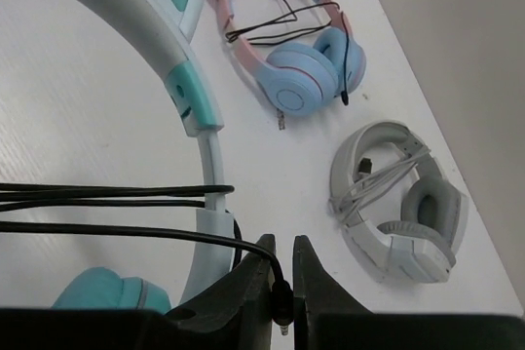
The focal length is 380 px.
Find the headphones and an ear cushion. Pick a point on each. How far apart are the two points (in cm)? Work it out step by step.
Headphones: pixel (418, 245), depth: about 45.4 cm
Ear cushion: pixel (431, 204), depth: about 53.6 cm
Difference in the image plane: about 6.3 cm
Depth difference = 53.6 - 45.4 = 8.2 cm
Total distance = sqrt(difference in the image plane^2 + depth difference^2) = sqrt(6.3^2 + 8.2^2) = 10.3 cm
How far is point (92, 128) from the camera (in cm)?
34.6
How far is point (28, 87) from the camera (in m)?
0.323
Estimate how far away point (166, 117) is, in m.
0.390
